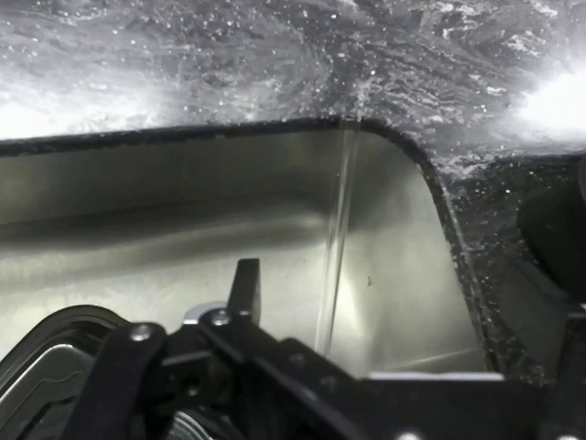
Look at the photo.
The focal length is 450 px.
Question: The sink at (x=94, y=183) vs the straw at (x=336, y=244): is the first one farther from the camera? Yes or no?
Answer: no

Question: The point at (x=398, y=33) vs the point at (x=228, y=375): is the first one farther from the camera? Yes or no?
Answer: yes

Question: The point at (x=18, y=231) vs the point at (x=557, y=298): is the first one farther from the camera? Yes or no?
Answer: yes

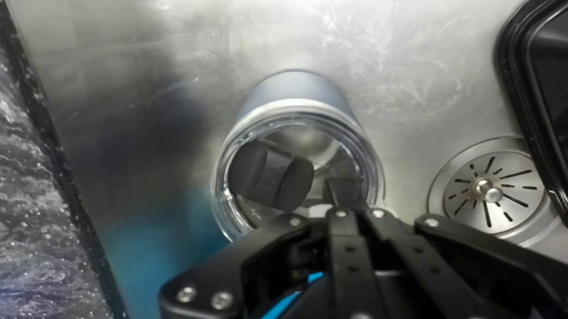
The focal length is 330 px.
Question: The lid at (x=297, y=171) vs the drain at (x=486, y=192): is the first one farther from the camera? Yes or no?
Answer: no

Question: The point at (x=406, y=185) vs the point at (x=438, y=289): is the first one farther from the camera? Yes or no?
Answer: yes

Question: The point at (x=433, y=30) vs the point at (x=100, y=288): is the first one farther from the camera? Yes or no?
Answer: yes

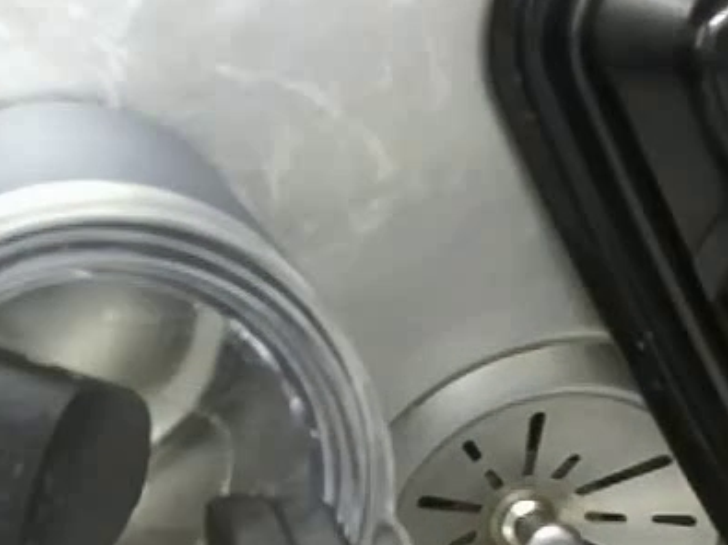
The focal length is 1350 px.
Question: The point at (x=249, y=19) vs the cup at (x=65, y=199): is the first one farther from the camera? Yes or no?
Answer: yes

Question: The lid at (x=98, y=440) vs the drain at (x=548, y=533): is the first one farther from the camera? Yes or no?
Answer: no

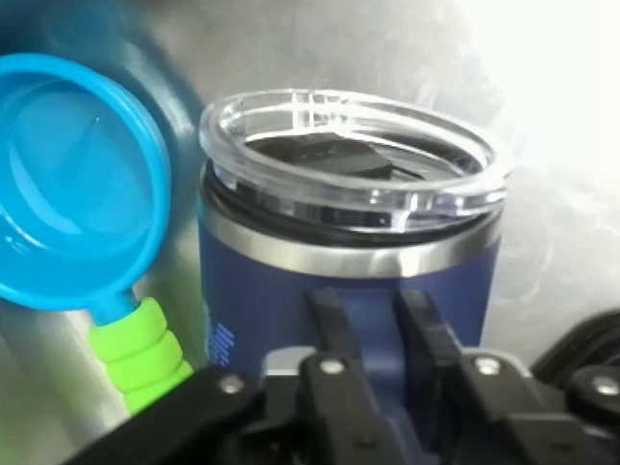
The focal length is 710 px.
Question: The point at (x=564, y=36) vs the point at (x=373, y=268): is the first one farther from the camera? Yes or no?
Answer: yes

